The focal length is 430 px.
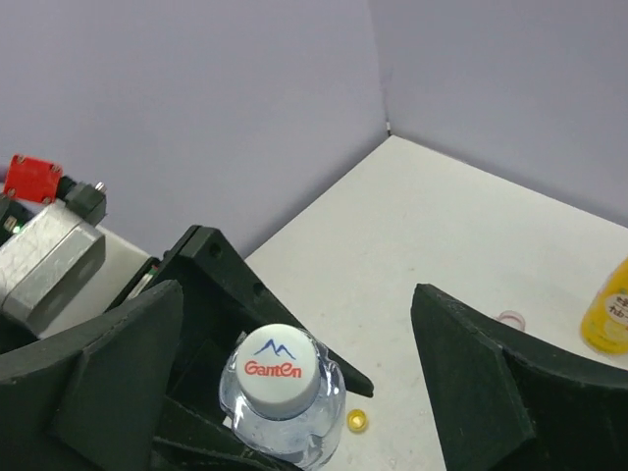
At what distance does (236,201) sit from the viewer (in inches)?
32.64

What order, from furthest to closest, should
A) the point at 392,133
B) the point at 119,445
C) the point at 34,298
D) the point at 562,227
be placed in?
the point at 392,133 → the point at 562,227 → the point at 34,298 → the point at 119,445

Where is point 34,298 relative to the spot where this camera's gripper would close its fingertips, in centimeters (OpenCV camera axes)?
(-9.4, 0.5, 0.1)

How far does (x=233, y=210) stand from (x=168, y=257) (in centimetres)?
62.9

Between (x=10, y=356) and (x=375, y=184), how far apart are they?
2.952 feet

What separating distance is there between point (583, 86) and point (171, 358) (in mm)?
723

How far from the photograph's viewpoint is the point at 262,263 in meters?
0.876

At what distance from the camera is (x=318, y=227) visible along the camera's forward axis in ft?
2.969

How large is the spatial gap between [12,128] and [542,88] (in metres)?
0.775

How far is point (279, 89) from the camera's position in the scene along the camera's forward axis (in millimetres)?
779

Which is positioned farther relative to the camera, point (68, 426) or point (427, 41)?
point (427, 41)

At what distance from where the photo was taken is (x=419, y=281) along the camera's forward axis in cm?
76.1

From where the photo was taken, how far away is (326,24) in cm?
78.3

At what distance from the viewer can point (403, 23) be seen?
2.636 feet

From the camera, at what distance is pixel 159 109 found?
2.115ft

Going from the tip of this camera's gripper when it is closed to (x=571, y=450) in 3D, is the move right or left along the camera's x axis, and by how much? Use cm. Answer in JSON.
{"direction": "right", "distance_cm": 4.4}

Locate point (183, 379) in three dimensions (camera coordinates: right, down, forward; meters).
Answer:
(-0.068, 0.075, 0.221)

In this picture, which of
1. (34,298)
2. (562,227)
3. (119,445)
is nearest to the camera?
(119,445)

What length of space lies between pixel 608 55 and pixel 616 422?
699mm

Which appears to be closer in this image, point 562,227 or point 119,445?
point 119,445

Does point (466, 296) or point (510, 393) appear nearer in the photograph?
point (510, 393)

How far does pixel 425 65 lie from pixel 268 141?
342 millimetres

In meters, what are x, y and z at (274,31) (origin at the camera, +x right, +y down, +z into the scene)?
(-0.068, -0.346, 0.719)

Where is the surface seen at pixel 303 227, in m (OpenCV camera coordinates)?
(-0.022, -0.018, 0.916)

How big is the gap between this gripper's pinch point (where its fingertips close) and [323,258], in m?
0.698

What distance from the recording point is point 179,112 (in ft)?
2.192

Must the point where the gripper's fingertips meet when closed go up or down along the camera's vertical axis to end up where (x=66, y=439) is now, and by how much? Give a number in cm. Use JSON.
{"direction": "down", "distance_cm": 1.9}
